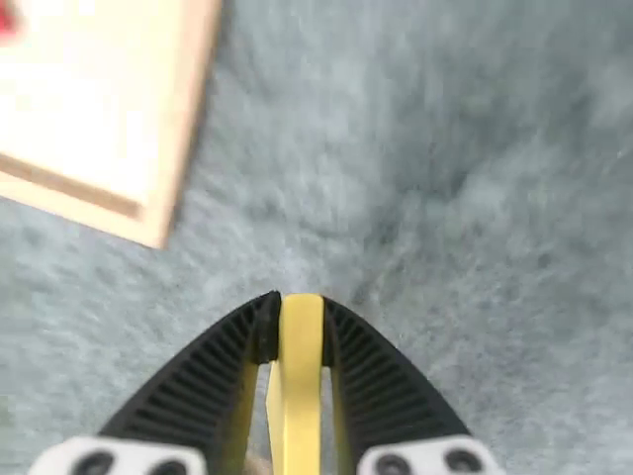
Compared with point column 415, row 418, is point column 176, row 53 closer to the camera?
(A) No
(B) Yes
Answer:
(A)
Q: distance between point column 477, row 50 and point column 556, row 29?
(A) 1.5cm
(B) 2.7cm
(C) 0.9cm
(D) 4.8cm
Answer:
(B)
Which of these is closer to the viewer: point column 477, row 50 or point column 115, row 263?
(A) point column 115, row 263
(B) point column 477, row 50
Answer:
(B)
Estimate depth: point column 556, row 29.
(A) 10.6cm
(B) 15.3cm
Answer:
(B)
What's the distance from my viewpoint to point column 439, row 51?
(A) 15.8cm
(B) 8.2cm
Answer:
(A)
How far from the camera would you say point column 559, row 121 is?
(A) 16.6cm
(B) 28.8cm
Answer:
(A)
